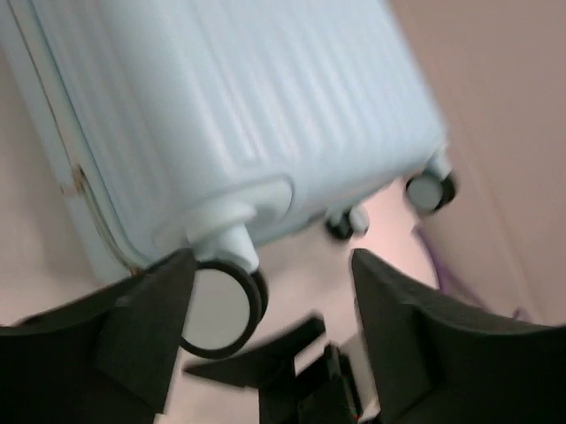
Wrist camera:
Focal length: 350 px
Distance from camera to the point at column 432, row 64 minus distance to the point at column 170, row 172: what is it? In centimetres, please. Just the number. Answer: 54.0
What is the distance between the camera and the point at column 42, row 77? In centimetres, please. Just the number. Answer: 25.5
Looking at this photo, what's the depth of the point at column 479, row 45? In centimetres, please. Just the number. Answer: 67.1
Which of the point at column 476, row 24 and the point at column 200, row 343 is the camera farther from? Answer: point at column 476, row 24
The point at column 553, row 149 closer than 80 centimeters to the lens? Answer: Yes
